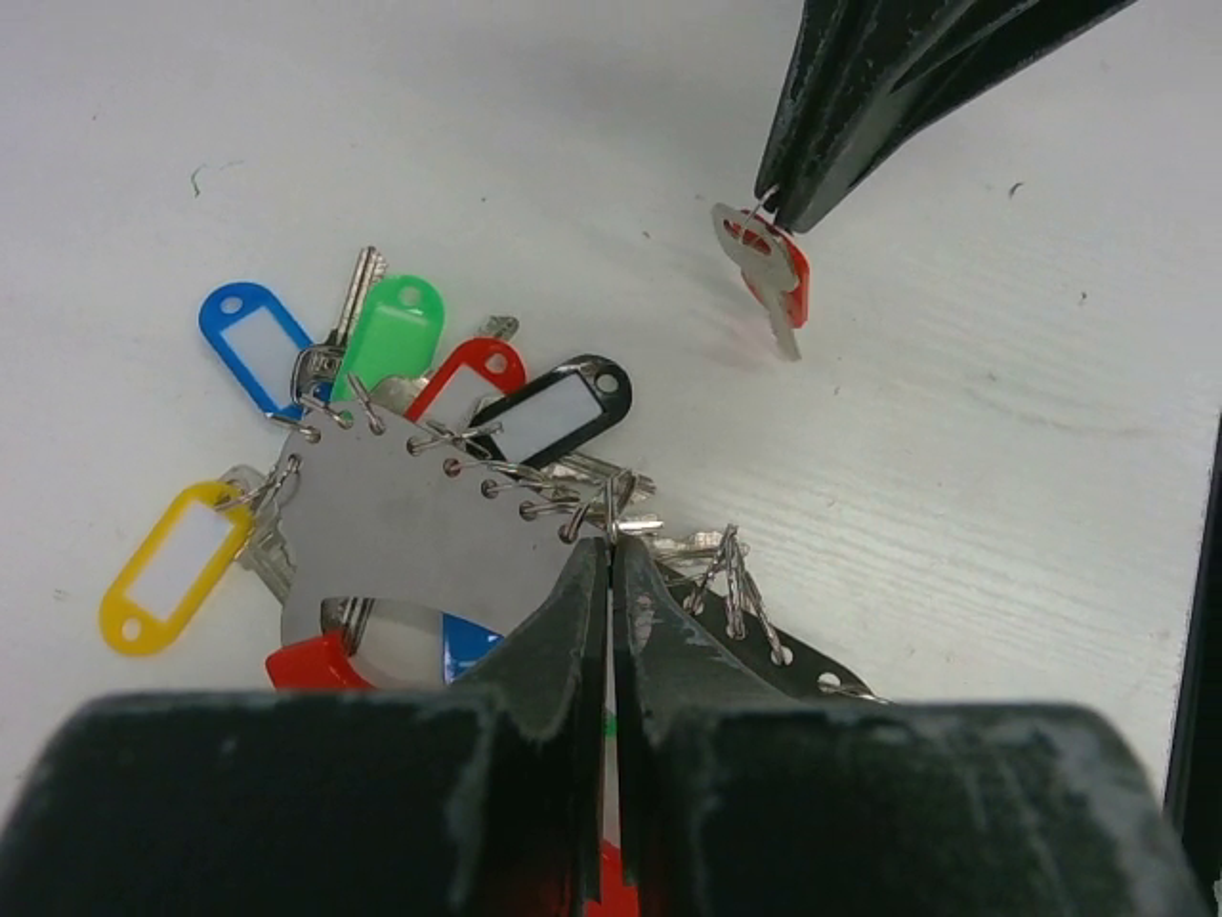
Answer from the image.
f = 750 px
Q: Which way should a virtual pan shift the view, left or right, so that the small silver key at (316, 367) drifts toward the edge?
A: right
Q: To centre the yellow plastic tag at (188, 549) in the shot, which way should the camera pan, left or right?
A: left
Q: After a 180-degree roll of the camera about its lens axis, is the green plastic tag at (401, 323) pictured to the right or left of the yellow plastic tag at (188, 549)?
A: left
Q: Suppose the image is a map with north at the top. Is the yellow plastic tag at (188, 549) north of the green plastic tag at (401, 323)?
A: no
